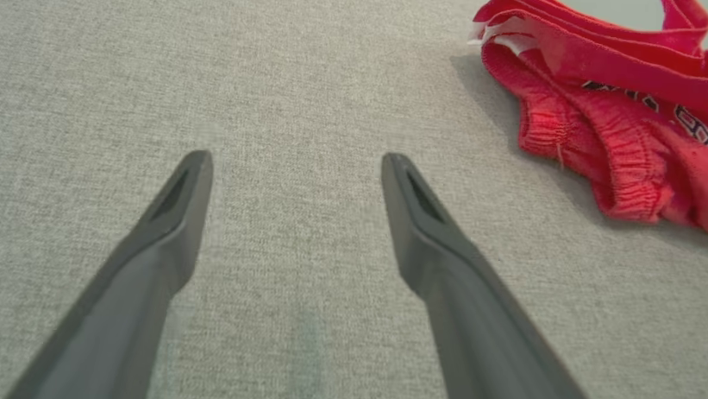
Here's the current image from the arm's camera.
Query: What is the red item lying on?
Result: It is lying on a grey fabric-like surface.
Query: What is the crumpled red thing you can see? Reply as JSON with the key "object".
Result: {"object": "garment"}
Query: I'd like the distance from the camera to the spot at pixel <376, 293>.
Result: 16.5 cm
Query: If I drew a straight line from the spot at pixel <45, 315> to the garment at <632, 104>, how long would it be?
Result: 26.6 cm
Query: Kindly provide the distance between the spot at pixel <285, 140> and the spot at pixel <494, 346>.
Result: 13.8 cm
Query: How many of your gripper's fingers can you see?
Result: Two fingers
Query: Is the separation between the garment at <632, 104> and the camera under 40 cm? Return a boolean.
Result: True
